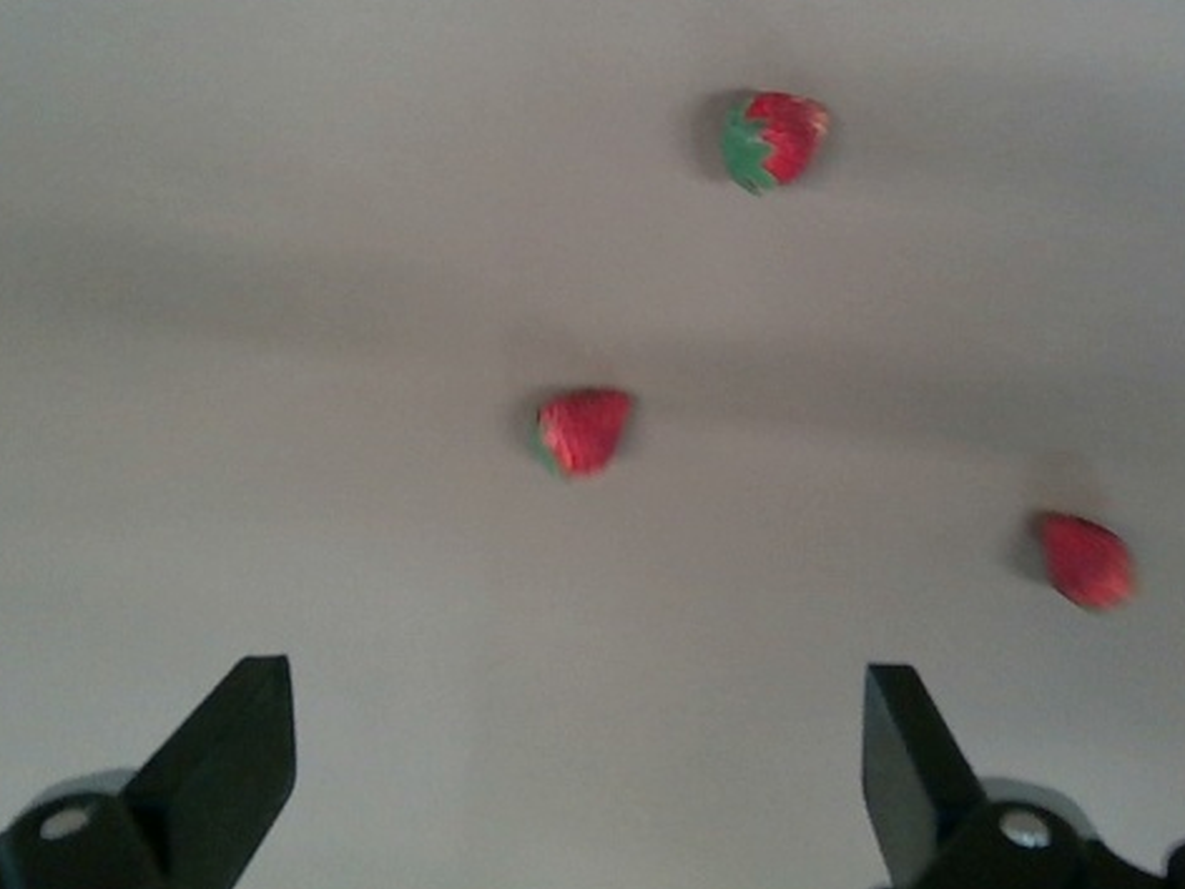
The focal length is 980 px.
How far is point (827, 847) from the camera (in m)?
0.460
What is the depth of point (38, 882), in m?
0.096
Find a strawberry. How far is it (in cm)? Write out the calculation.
Position in the image: (777, 134)
Edge pixels: (745, 189), (791, 97)
Apparent size = √((791 - 745)² + (189 - 97)²) = 103 px
Real size ≈ 3.3 cm
Depth = focal length × real size / apparent size = 980 × 3.3 / 103 = 31.4 cm
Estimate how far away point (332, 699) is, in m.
0.432
